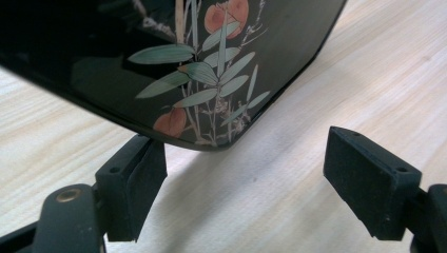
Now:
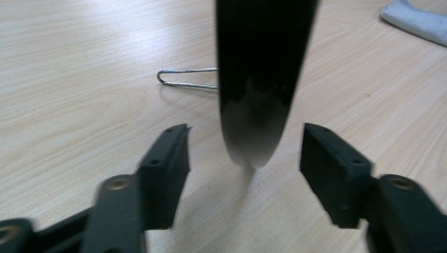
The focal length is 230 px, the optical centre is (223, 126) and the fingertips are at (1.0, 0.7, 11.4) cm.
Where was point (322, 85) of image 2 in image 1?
[369, 52]
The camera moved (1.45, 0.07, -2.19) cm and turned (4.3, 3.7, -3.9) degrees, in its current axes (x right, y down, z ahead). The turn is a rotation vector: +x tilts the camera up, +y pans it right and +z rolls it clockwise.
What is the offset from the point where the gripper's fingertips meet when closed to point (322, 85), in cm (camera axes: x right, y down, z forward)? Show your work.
In image 1: (369, 52)
Lens distortion: small
Without the rotation = (369, 52) rotated by (-4.3, -3.7, 3.9) degrees = (350, 82)
Shift in x = 350 - 322 = 28 px
Pixels from centre = 350 - 223 = 127 px
Depth = (focal length × move right - pixels from centre × move ahead) / shift = (230 × 1.45 - 127 × (-2.19)) / 28 = (333.5 - (-278.13)) / 28 = 611.63 / 28 = 21.8 cm
Right of the camera = (x - centre x) × depth / focal length = (322 - 223) × 21.8 / 230 = 9.4 cm
Down from the camera = (y - centre y) × depth / focal length = (85 - 126) × 21.8 / 230 = -3.9 cm
From the fingertips = (right, down, depth) - fingertips = (9.4, -3.9, 21.8) - (1.0, 0.7, 11.4) = (8.4, -4.6, 10.4) cm
Between the fingers? no
